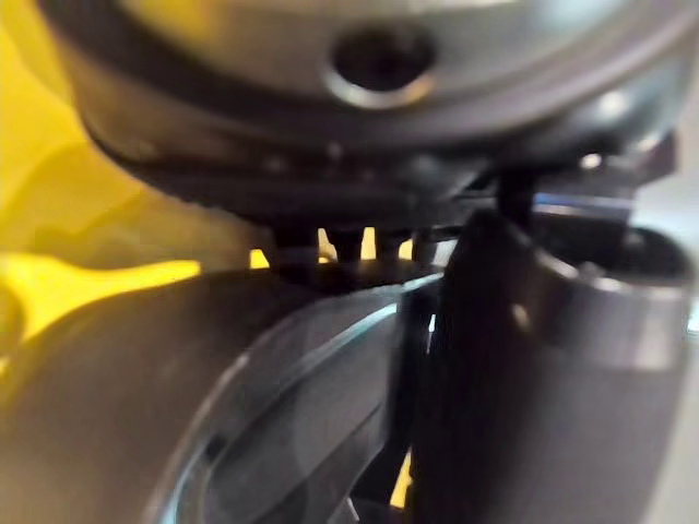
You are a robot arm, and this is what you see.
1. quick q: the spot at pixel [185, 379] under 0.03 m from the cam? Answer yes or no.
no
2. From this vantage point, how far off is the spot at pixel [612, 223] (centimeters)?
Looks like 4.8 cm.
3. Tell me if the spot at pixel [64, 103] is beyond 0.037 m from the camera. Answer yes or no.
yes
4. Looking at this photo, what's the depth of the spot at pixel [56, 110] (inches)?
Approximately 2.9 in.
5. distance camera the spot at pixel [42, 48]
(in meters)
The spot at pixel [42, 48] sits about 0.067 m away.
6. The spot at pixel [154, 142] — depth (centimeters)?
Somewhere near 5.2 cm.
